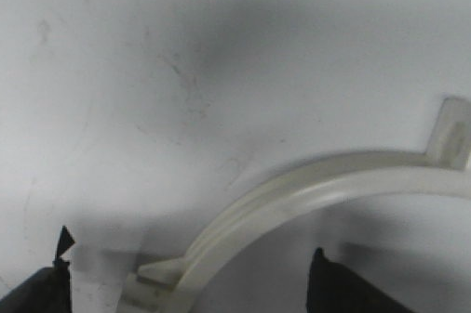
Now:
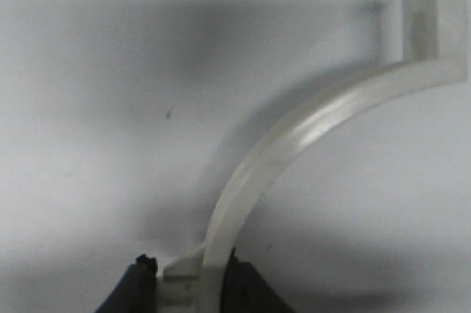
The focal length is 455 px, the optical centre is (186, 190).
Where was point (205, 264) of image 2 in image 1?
moved
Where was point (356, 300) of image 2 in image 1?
out of view
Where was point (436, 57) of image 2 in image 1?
moved
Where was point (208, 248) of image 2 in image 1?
moved
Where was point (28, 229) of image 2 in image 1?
out of view
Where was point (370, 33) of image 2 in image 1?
out of view
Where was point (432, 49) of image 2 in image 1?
moved
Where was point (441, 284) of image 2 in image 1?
out of view
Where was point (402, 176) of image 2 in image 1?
out of view
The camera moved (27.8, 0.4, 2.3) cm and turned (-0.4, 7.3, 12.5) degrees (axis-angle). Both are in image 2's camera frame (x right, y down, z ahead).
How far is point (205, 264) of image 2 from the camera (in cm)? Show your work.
In image 1: it moved, so can't triangulate
Estimated depth ≈ 12.3 cm
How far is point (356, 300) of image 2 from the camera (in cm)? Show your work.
In image 1: out of view, so can't triangulate
Estimated depth ≈ 15.2 cm
